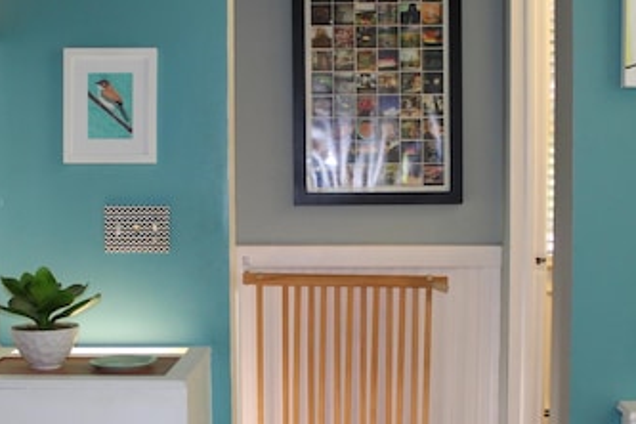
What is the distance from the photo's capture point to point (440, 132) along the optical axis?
341 cm

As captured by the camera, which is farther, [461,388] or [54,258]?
[461,388]

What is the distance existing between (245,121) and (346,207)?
0.49 m

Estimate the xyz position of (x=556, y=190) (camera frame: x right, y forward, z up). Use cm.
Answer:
(65, 256, 6)

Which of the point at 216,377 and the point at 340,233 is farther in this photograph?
the point at 340,233

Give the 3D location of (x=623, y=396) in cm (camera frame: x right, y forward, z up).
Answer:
(81, 246, -49)

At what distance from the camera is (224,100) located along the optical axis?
2441 mm

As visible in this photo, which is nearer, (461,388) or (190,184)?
(190,184)

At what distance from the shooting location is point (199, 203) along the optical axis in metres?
2.44

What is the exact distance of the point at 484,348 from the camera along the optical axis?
136 inches

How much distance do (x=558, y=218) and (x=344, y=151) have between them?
1067 mm

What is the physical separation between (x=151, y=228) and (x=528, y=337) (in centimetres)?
151

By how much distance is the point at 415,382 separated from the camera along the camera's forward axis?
3.40m

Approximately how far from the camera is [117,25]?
2460 mm

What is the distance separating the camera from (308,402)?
344 cm

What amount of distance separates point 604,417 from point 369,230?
4.08 feet

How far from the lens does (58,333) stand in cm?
220

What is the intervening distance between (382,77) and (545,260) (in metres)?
0.88

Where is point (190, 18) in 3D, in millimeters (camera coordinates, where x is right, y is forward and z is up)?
(-328, 2448, 495)

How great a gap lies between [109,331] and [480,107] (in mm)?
1638

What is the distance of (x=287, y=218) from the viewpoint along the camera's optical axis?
3.47m
